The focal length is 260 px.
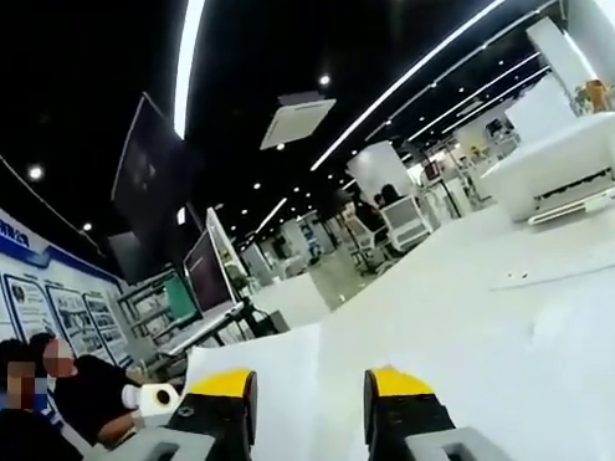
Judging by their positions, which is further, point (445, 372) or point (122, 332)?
point (122, 332)

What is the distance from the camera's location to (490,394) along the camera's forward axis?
160 mm

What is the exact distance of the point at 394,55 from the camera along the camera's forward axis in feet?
10.11

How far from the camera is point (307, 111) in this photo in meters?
3.11

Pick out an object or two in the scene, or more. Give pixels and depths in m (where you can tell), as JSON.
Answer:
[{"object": "white sheet", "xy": [282, 374], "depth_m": 0.254}, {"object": "white printer", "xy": [559, 163]}, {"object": "table", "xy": [606, 349]}]

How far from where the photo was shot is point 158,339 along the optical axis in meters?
4.01

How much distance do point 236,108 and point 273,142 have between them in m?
0.76

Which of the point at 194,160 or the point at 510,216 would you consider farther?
the point at 194,160

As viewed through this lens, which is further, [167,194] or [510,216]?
[167,194]

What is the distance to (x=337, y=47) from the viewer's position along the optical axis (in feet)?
8.59

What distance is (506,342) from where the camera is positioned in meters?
0.21

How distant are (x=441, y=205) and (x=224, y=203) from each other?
12.733 feet

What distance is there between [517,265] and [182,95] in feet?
7.71

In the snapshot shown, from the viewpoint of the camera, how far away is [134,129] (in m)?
0.68

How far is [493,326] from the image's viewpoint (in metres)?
0.25

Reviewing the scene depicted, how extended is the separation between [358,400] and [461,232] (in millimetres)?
648

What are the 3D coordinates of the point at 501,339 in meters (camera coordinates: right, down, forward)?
(0.221, 0.118, 0.217)

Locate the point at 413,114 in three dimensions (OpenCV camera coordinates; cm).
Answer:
(232.0, -261.4, 510.6)
